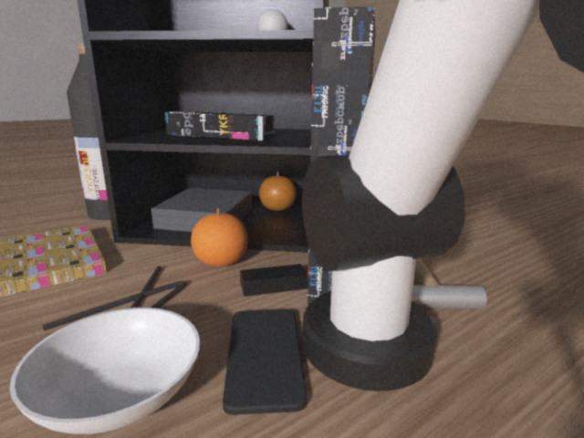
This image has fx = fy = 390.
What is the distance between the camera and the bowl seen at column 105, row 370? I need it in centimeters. approximately 35.5 cm
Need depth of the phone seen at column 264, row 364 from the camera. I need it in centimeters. approximately 35.8 cm
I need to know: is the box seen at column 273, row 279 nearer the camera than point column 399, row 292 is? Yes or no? no
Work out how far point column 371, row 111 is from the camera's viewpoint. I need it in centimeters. approximately 26.9 cm
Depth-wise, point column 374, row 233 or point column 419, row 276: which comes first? point column 374, row 233
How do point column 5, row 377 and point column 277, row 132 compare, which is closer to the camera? point column 5, row 377
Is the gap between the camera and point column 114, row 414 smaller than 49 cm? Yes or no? yes
